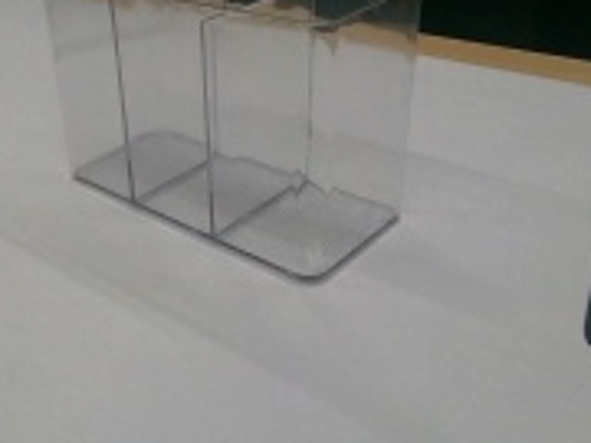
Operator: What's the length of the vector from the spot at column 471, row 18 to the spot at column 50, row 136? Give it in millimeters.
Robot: Best guess: 1759 millimeters.
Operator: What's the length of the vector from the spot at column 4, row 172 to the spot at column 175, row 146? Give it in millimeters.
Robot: Best guess: 103 millimeters.
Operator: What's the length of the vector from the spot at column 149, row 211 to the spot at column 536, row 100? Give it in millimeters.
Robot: Best guess: 208 millimeters.
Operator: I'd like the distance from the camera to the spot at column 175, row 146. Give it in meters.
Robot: About 0.243 meters from the camera.
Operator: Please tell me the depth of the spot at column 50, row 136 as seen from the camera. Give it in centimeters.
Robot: Around 33.2 centimeters.
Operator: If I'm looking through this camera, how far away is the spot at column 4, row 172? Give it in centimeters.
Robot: It's about 30.0 centimeters away.
